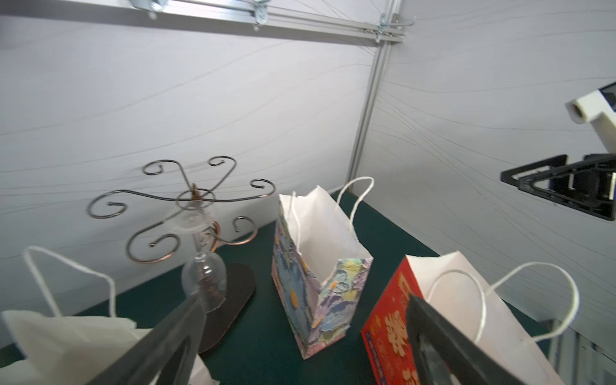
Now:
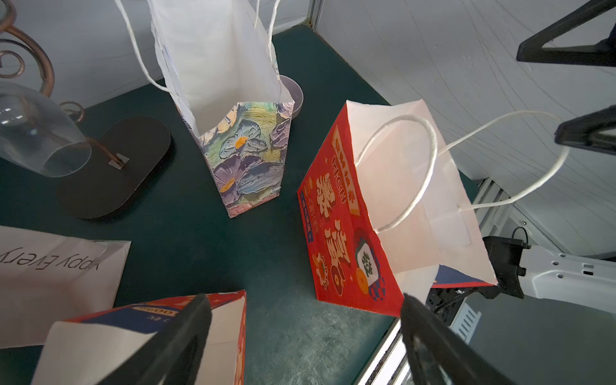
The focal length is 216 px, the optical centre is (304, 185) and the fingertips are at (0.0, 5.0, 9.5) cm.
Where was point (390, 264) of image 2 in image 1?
out of view
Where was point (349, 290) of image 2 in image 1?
out of view
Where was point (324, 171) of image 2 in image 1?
[393, 309]
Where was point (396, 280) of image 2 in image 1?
out of view
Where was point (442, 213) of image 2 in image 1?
[510, 348]
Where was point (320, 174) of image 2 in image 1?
[388, 311]
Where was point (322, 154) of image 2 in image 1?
[388, 294]
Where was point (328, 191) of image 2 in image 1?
[400, 328]
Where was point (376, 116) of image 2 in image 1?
[432, 265]
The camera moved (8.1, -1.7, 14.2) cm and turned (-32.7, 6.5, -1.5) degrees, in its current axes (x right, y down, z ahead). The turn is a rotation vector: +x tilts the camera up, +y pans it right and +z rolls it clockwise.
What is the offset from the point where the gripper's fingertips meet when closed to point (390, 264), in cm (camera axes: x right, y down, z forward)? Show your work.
Same point in image 1: out of view, so can't triangulate
Depth by eye ~ 24.4 cm
Right of the camera ~ 9.8 cm
Down from the camera ~ 8.3 cm
Offset = (right, down, depth) - fingertips = (9.8, 8.3, 24.4) - (0.0, 5.0, 9.5) = (9.8, 3.3, 14.9) cm
Between the fingers? no
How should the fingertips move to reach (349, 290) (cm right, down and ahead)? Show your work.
Same point in image 1: out of view, so can't triangulate
Depth by eye ~ 26.6 cm
Right of the camera ~ 5.5 cm
Down from the camera ~ 12.1 cm
Offset = (right, down, depth) - fingertips = (5.5, 12.1, 26.6) - (0.0, 5.0, 9.5) = (5.5, 7.1, 17.1) cm
Between the fingers? no
